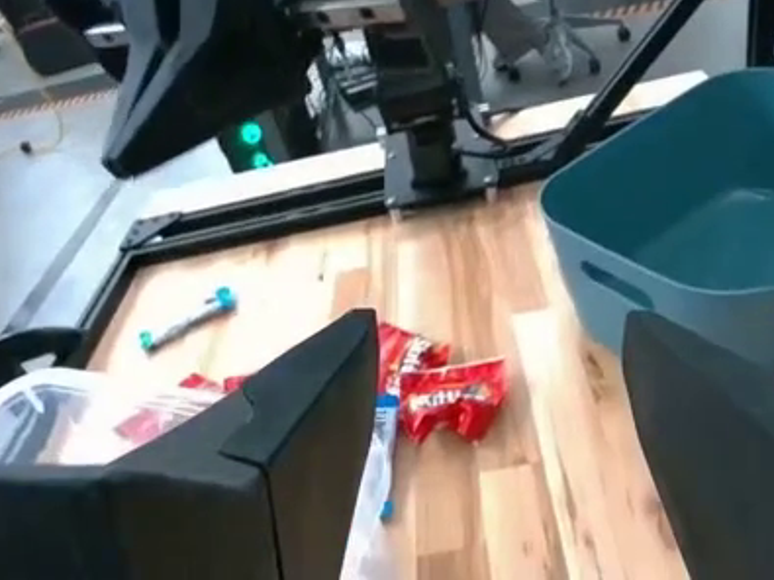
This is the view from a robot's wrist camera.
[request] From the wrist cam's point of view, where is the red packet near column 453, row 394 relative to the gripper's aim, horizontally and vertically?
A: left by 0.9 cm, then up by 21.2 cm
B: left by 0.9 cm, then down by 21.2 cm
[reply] B
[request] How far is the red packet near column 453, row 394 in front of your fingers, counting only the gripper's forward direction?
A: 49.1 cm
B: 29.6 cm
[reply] B
